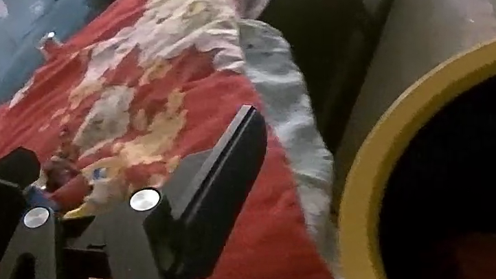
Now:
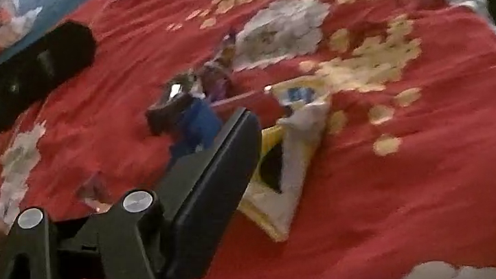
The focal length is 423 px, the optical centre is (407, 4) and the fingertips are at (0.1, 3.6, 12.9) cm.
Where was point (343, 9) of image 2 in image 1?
[142, 91]
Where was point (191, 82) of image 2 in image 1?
[38, 176]
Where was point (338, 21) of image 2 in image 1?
[139, 103]
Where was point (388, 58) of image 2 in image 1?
[167, 130]
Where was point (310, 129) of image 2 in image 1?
[107, 202]
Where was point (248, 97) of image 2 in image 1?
[73, 181]
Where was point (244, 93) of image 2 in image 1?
[73, 179]
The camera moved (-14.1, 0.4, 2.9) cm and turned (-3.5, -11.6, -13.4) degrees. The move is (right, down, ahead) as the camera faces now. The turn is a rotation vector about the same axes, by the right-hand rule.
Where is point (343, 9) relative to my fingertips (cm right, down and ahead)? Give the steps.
In image 1: (142, 91)
Lens distortion: too large to triangulate
Depth by eye ≈ 37.6 cm
Right of the camera = (x - centre x) × depth / focal length = (343 - 407) × 37.6 / 423 = -5.7 cm
Down from the camera = (y - centre y) × depth / focal length = (9 - 4) × 37.6 / 423 = 0.4 cm
From the fingertips = (right, down, depth) - fingertips = (-5.7, 0.4, 37.6) - (0.1, 3.6, 12.9) = (-5.8, -3.2, 24.7) cm
Between the fingers? no
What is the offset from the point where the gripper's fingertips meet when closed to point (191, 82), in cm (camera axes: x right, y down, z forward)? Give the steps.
In image 1: (38, 176)
Lens distortion: too large to triangulate
Depth by eye ≈ 29.8 cm
Right of the camera ≈ -17.1 cm
Down from the camera ≈ 6.1 cm
From the fingertips = (right, down, depth) - fingertips = (-17.1, 6.1, 29.8) - (0.1, 3.6, 12.9) = (-17.2, 2.5, 16.9) cm
Between the fingers? no
